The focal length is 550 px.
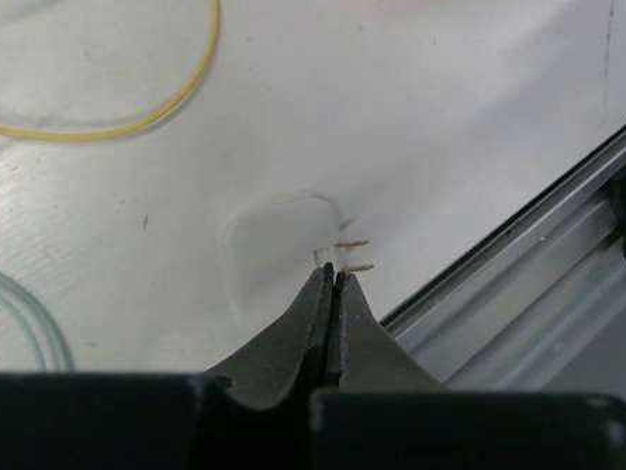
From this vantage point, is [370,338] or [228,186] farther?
[228,186]

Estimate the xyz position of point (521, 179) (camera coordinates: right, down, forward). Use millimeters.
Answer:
(126, -34, 324)

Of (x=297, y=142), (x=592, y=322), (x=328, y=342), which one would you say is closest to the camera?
(x=328, y=342)

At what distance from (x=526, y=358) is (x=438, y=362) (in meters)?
0.062

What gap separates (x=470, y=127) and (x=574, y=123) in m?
0.079

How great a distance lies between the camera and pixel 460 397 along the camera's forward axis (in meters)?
0.034

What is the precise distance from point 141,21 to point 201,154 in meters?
0.065

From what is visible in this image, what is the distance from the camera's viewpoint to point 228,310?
0.272 m

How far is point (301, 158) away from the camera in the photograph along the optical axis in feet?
0.919

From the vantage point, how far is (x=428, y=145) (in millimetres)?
303

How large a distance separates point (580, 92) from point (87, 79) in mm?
284

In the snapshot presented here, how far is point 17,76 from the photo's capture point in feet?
0.787

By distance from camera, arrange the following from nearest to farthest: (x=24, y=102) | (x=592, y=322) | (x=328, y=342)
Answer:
(x=328, y=342) < (x=24, y=102) < (x=592, y=322)

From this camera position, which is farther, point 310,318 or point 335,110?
point 335,110

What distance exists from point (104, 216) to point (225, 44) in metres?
0.098

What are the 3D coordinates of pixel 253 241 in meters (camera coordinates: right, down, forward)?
(-0.029, 0.003, 0.275)

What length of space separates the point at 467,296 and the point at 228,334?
0.450 feet

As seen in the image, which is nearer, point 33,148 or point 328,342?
point 328,342

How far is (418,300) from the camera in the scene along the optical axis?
0.306 meters

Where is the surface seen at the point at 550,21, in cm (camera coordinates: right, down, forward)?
(14.8, -13.3, 32.6)

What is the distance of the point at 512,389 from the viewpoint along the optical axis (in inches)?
12.80

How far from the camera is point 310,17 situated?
278 millimetres

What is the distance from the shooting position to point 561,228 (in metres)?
0.335
